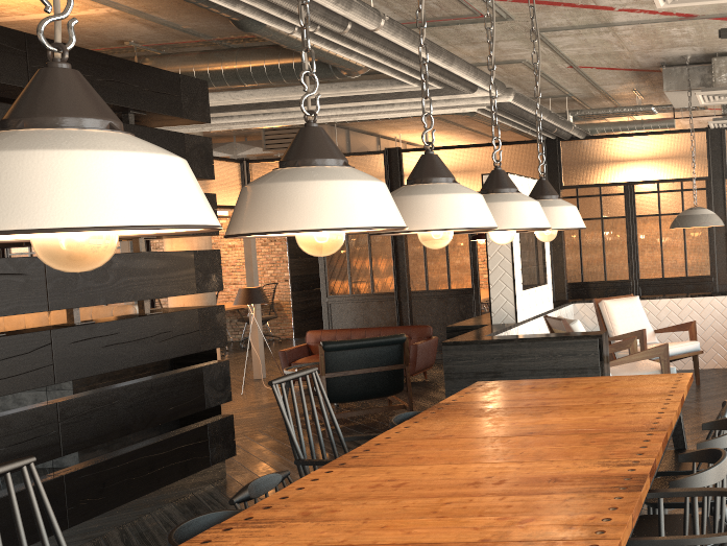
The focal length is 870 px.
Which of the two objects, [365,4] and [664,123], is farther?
[664,123]

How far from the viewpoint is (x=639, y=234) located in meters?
10.9

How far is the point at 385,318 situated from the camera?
12.4 metres

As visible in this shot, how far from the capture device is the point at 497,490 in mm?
2577

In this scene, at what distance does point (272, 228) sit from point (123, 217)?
60cm

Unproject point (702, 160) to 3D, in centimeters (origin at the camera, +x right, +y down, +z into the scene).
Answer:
(379, -133, 951)

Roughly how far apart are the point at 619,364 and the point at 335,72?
2.98 meters

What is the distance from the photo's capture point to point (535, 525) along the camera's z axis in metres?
2.20

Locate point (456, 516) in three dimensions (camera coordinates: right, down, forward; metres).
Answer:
(0.24, 0.65, 2.39)

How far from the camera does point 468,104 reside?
7601mm

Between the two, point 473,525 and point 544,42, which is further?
point 544,42

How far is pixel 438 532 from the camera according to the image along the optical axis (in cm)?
227

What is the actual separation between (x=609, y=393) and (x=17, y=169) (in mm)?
3121

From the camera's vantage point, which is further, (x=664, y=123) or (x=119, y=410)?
(x=664, y=123)

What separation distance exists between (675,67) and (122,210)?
7.42 meters

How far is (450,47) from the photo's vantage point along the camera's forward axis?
713cm

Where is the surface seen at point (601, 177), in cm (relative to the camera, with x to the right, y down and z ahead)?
(270, -113, 1004)

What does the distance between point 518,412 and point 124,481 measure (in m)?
2.91

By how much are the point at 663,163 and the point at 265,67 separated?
16.4 feet

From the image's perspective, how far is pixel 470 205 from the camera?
8.07 feet

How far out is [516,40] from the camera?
269 inches

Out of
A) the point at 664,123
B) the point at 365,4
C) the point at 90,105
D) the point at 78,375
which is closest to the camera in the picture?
the point at 90,105

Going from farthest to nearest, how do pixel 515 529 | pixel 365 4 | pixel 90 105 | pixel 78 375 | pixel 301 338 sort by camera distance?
pixel 301 338, pixel 78 375, pixel 365 4, pixel 515 529, pixel 90 105
